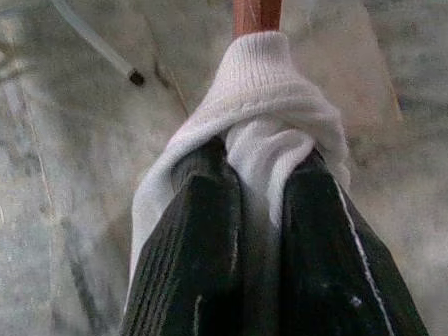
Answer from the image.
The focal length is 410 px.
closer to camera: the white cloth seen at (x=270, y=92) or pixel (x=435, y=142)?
The white cloth seen at (x=270, y=92).
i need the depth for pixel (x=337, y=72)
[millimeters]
855 millimeters.
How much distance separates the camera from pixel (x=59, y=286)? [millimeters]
714 millimeters.
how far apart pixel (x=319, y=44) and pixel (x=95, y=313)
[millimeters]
688 millimeters.
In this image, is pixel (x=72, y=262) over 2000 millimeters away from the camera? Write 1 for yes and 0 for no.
0
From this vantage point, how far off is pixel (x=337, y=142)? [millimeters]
90 millimeters.
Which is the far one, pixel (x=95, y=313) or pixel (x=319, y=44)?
Pixel (x=319, y=44).
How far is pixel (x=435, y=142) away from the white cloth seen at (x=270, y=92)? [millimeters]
844 millimeters.
